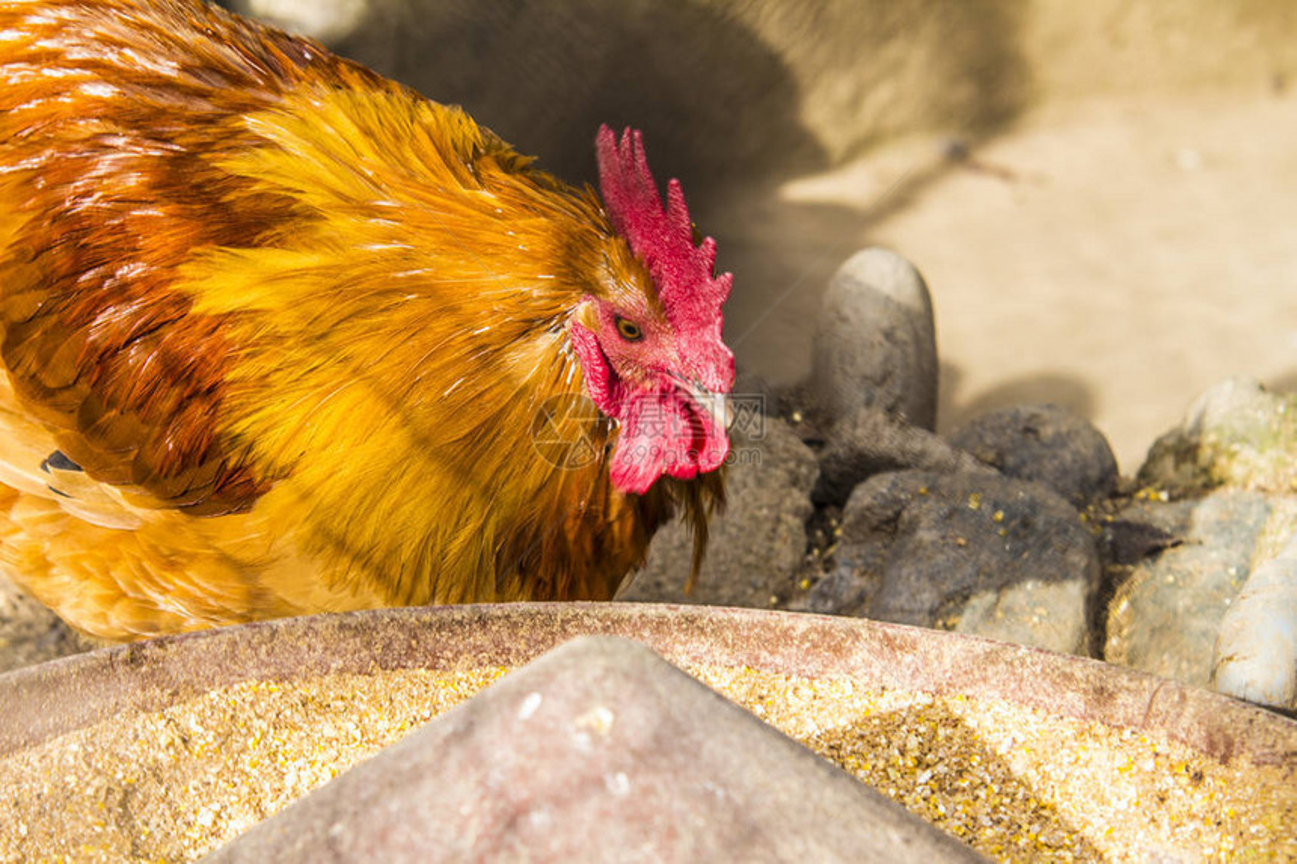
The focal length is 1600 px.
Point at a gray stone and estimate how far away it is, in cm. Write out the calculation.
Pixel: (965, 558)
Edges: (842, 540), (1098, 576)
Apparent size = sqrt((1098 - 842)^2 + (576 - 540)^2) = 259 px
Actual size ≈ 10.5 cm
Distance = focal length * actual size / apparent size = 1600 * 10.5 / 259 = 64.9 cm
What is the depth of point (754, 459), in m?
0.725
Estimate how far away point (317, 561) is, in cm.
50.7
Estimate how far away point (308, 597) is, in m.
0.516
